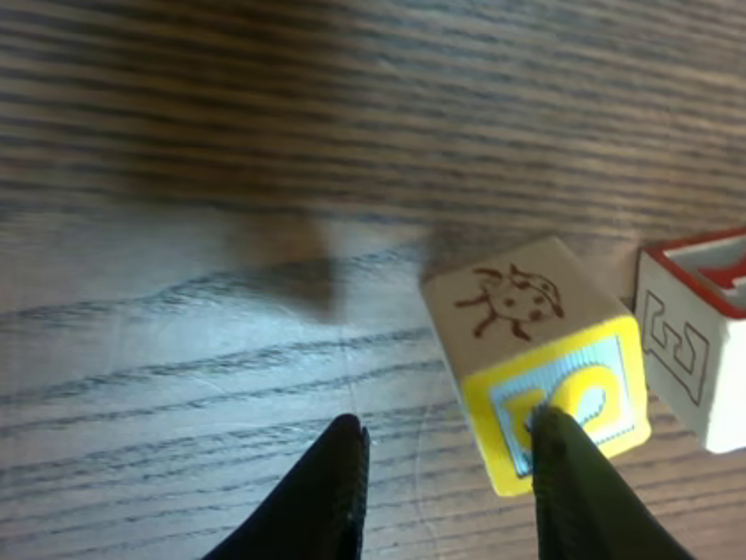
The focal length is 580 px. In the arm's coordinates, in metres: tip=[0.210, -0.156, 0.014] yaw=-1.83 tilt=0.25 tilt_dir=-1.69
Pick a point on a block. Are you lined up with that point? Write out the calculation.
Block: at (539, 335)
Spot straight below the gripper: (408, 353)
Offset right in the picture: about 0.017 m
Offset up in the picture: about 0.019 m
Picture right, in the arm's axes = (cos(yaw), sin(yaw)) = (cos(-1.83), sin(-1.83)) = (-0.256, -0.967)
Picture up, in the arm's axes = (-sin(yaw), cos(yaw)) = (0.967, -0.256)
Move = offset right * picture right + offset up * picture up = 0.017 * (-0.256, -0.967) + 0.019 * (0.967, -0.256) = (0.014, -0.021) m
New position = tip + move = (0.210, -0.156) + (0.014, -0.021) = (0.224, -0.177) m
Distance to move = sqrt(0.014^2 + (-0.021)^2) = 0.025 m
Lined up (within 0.02 m)? 0.025 >= 0.02, so no
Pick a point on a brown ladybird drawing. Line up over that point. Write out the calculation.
Brown ladybird drawing: at (519, 296)
Spot straight below the gripper: (408, 353)
Offset right in the picture: about 0.017 m
Offset up in the picture: about 0.020 m
Picture right, in the arm's axes = (cos(yaw), sin(yaw)) = (cos(-1.83), sin(-1.83)) = (-0.256, -0.967)
Picture up, in the arm's axes = (-sin(yaw), cos(yaw)) = (0.967, -0.256)
Move = offset right * picture right + offset up * picture up = 0.017 * (-0.256, -0.967) + 0.020 * (0.967, -0.256) = (0.015, -0.022) m
New position = tip + move = (0.210, -0.156) + (0.015, -0.022) = (0.225, -0.178) m
Distance to move = sqrt(0.015^2 + (-0.022)^2) = 0.027 m
Already lined up (within 0.02 m)? 0.027 >= 0.02, so no
